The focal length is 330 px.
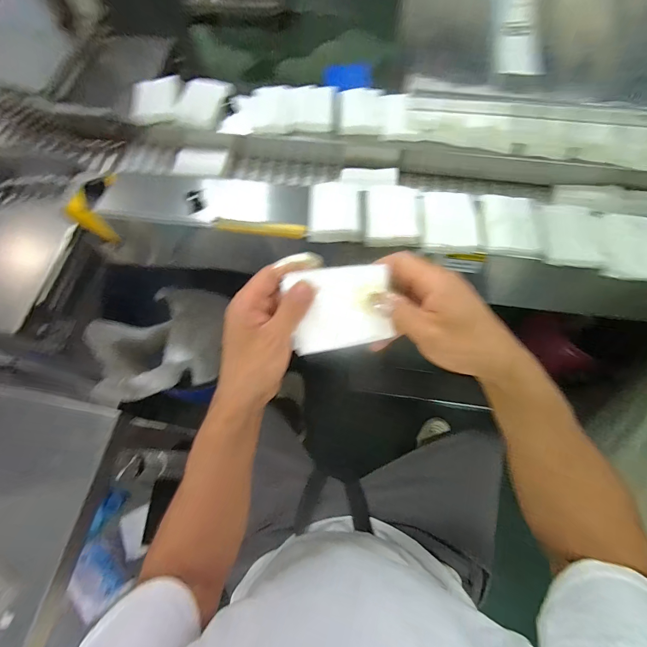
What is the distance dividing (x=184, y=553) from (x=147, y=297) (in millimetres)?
680

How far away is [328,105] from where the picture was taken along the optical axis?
1.963 feet

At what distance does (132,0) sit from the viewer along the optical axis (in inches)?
38.65

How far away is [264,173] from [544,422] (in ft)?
1.992

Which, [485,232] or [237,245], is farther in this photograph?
[237,245]

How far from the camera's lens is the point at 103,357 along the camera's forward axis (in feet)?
2.704

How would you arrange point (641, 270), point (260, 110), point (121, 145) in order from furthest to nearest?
point (121, 145), point (260, 110), point (641, 270)

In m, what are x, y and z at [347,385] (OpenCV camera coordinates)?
(0.094, 0.246, 1.299)

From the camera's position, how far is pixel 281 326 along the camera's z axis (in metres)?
0.304

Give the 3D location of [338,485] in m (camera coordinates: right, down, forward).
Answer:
(0.028, 0.314, 0.636)

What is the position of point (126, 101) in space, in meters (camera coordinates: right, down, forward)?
(-0.372, -0.420, 0.622)

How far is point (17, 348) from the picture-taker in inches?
31.15

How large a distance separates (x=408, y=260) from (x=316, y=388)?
1062 millimetres

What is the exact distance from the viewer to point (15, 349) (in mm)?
790

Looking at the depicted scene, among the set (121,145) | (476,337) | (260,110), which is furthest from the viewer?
(121,145)

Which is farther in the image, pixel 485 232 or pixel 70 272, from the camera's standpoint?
pixel 70 272

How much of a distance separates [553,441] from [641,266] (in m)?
0.329

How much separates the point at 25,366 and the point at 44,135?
0.556 m

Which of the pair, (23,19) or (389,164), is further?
(23,19)

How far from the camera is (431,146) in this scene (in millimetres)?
608

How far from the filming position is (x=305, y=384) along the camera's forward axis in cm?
130.7

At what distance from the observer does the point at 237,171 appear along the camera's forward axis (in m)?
0.640

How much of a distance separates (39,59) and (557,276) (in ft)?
4.512
